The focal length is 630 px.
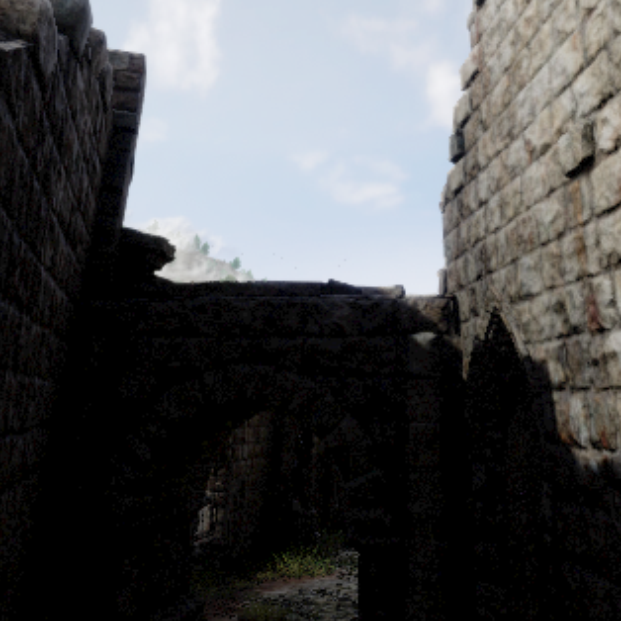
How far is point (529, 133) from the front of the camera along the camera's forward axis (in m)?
5.78

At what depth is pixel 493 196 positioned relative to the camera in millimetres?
6733

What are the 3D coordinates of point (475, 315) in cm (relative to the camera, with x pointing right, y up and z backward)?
(195, -1, -729)

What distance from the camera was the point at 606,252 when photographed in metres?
4.46

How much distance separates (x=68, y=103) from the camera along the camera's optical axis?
18.7 feet

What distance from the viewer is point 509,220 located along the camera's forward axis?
6282mm

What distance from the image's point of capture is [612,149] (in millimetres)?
4334

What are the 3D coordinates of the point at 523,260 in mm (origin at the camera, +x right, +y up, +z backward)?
(2073, 517, -5946)

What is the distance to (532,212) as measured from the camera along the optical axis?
571cm

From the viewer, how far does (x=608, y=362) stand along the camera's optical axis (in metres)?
4.48

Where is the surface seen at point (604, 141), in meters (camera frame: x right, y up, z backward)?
(2.22, 1.28, -4.44)

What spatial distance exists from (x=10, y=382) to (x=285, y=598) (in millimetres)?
10650

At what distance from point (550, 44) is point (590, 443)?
11.2ft

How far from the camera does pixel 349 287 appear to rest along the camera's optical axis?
8451 mm

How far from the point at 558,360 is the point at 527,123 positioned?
2.30m
